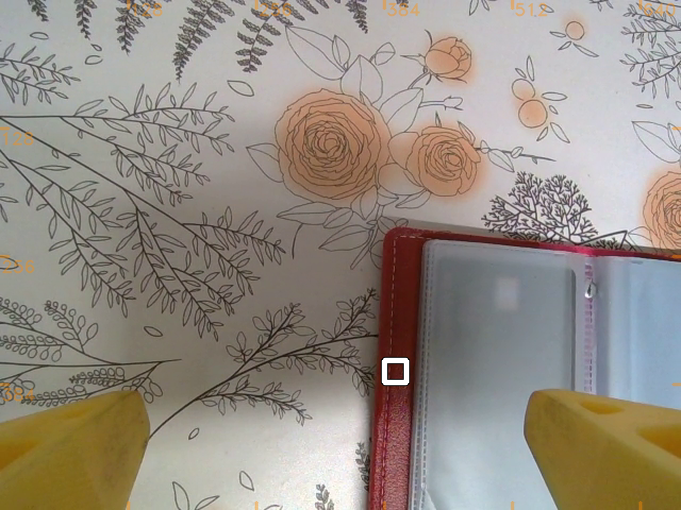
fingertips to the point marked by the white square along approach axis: 3.9 centimeters.
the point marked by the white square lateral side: Right.
